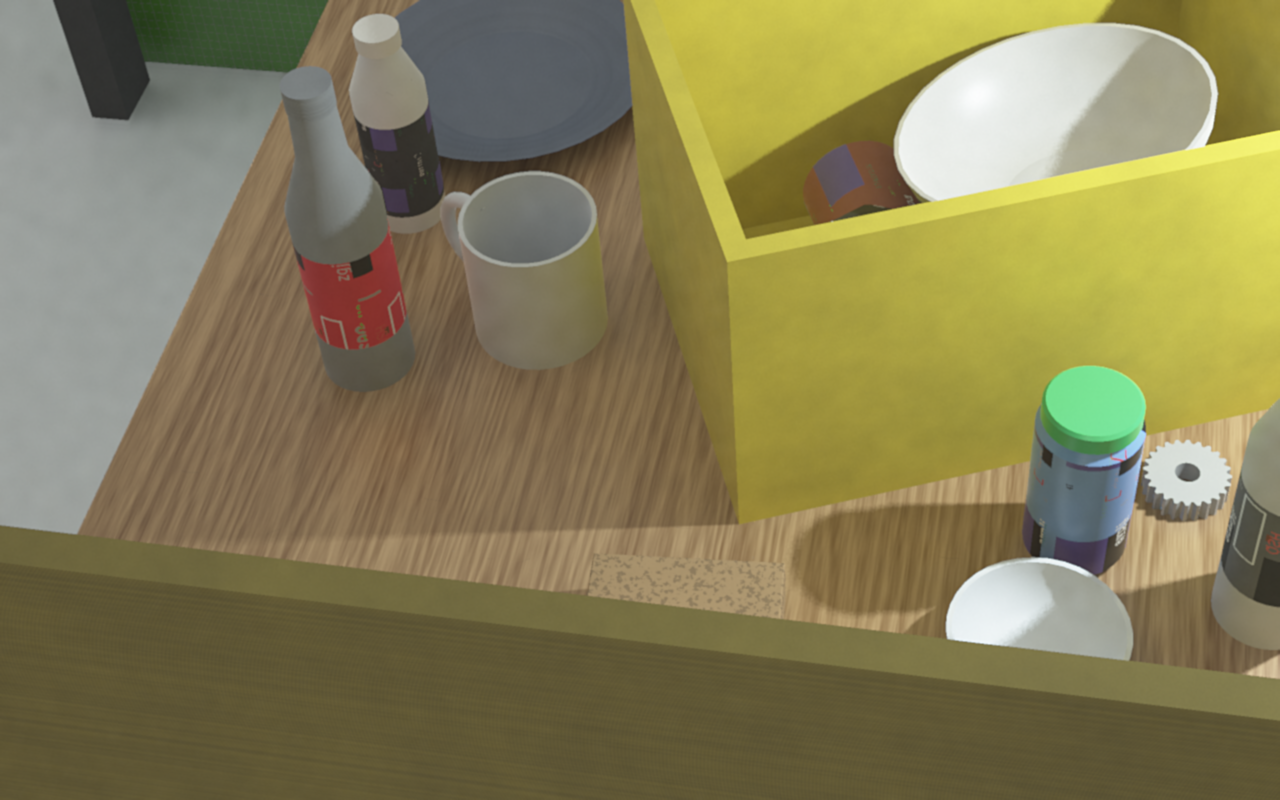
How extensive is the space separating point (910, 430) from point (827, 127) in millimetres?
249

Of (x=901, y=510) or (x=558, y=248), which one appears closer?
(x=901, y=510)

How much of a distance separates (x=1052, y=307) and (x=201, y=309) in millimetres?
578

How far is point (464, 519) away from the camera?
126.7 centimetres

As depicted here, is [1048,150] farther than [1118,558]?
Yes

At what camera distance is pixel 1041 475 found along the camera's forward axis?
1.16 meters

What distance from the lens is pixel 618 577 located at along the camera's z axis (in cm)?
118.7

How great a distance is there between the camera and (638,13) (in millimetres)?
1234

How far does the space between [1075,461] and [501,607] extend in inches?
15.42

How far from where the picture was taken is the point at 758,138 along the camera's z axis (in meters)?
1.36

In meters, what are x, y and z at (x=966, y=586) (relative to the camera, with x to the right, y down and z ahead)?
(0.184, 0.105, 1.171)

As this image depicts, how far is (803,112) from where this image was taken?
4.444ft

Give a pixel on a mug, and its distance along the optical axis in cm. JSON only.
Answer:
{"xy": [538, 295], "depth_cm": 129.7}

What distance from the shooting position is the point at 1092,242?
1139 millimetres

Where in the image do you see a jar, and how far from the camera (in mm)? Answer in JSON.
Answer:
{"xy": [1084, 468], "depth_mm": 1131}

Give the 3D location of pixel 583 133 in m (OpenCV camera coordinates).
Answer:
(-0.040, -0.189, 1.471)

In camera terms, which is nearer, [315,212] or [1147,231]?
[1147,231]

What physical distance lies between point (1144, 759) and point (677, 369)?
0.54 m

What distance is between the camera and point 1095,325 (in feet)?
3.91
